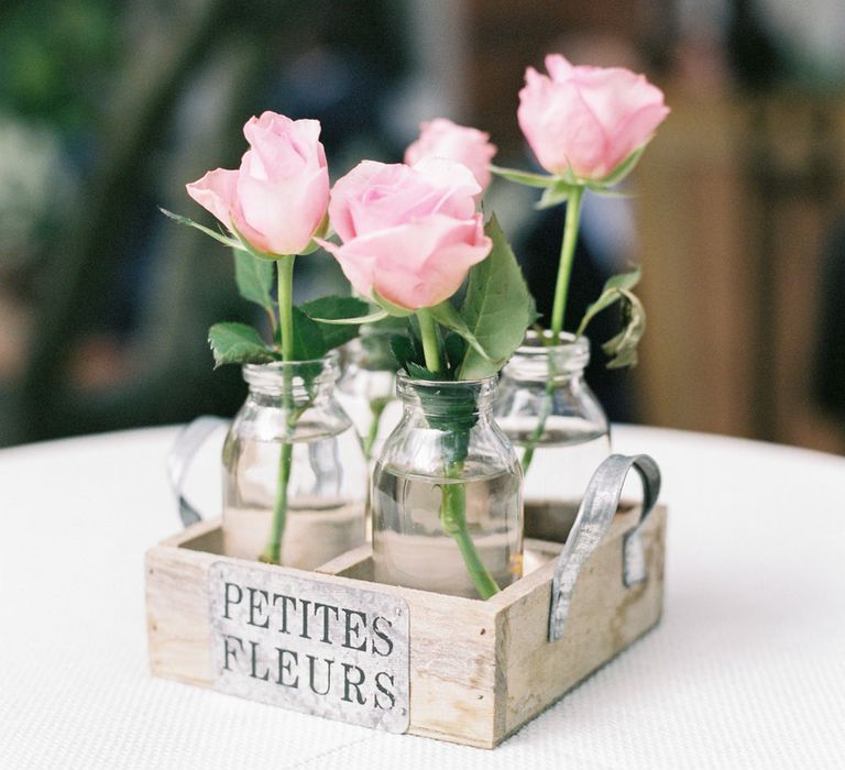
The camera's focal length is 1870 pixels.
**Question:** Which spans more at its longest, the metal sign plate @ <309, 645> or the green stem @ <289, 414>?
**Answer:** green stem

**Question:** Camera-to-clear glass @ <447, 494> range in m? Just the number.
**Answer:** 0.629

**Question:** how wide would u say the clear glass @ <447, 494> is
(in m) Just the number.
**Answer:** 0.050

**Question:** Figure out whether the pink rose @ <407, 230> or the green stem @ <289, 414> is nearer the camera.
**Answer:** pink rose

**Question:** For my lab report, what is the width of the pink rose @ <407, 230> in m? Just the number.
**Answer:** 0.051

